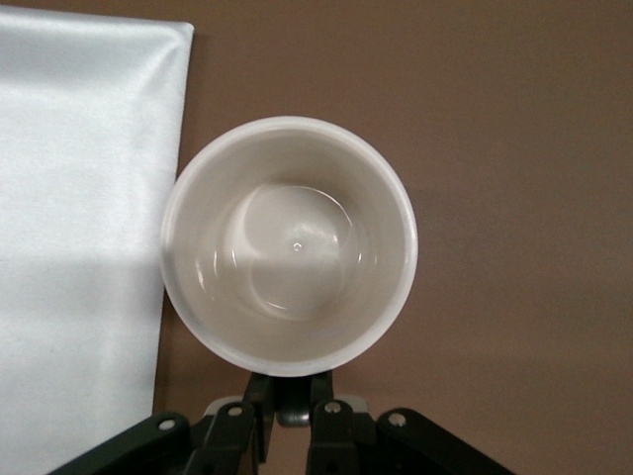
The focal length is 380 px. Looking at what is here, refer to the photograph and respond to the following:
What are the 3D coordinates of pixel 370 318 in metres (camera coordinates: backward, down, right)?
(-0.149, 0.031, 0.020)

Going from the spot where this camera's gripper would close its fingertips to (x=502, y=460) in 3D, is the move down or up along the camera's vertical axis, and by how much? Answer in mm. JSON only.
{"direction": "down", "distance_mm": 69}

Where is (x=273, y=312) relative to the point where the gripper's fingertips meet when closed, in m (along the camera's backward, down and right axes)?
(-0.034, -0.022, -0.013)

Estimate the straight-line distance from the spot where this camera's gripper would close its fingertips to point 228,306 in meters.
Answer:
0.043

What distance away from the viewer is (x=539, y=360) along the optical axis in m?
0.224

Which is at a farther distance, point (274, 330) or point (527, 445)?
point (527, 445)

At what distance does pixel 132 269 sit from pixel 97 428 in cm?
9.0

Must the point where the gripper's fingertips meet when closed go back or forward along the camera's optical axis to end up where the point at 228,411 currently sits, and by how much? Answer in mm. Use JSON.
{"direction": "back", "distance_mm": 47}

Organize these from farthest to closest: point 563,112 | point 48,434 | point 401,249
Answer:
point 563,112 > point 48,434 > point 401,249

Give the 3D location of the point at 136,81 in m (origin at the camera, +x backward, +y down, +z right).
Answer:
(-0.221, -0.092, -0.106)

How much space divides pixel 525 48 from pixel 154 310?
27.0cm

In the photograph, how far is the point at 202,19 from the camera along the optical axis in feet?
0.740

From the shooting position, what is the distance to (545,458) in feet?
0.725

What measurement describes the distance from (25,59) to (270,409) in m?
0.238

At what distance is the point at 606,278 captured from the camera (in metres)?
0.227

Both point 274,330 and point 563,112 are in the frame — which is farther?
point 563,112

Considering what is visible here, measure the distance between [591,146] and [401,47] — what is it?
0.131 meters

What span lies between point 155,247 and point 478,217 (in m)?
0.188

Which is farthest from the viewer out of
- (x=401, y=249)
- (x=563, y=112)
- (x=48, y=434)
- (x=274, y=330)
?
(x=563, y=112)

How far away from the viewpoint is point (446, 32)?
23.0 cm

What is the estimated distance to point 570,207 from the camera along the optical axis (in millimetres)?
228

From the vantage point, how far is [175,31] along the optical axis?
0.223 m

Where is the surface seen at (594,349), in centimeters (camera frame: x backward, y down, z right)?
(-22.5, 6.6, 16.4)

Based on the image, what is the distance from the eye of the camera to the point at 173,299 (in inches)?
5.49

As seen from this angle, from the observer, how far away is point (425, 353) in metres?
0.221

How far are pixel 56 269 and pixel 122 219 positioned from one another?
46mm

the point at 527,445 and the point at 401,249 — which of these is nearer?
the point at 401,249
